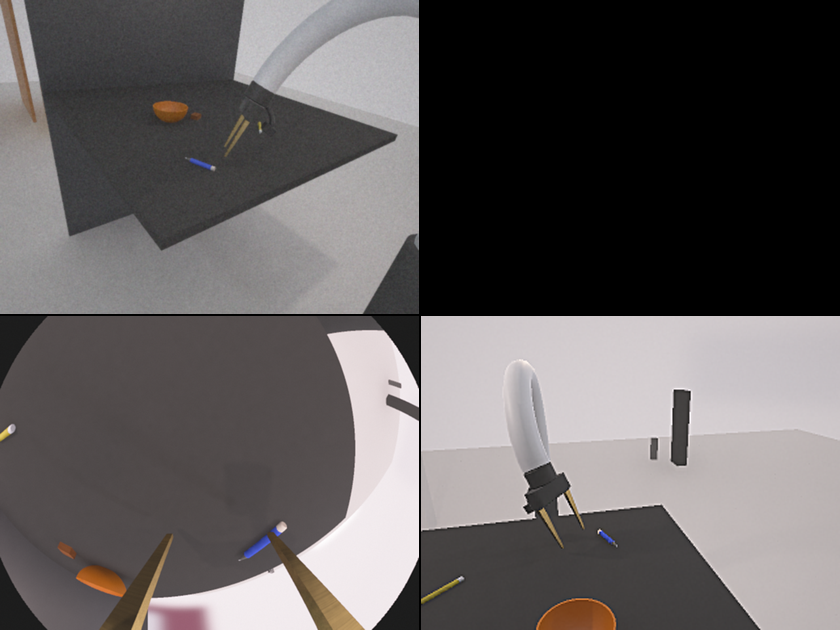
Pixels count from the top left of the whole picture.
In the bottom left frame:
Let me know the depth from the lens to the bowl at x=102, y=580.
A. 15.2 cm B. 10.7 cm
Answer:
A
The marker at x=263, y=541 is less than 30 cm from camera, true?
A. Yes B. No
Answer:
A
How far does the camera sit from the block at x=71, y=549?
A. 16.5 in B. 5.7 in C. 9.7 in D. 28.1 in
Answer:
B
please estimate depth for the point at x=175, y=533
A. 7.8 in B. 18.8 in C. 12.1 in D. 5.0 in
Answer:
D
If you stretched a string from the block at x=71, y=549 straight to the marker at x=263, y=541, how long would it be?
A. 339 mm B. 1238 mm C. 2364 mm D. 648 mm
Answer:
A
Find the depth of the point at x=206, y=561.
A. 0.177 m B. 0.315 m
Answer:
A
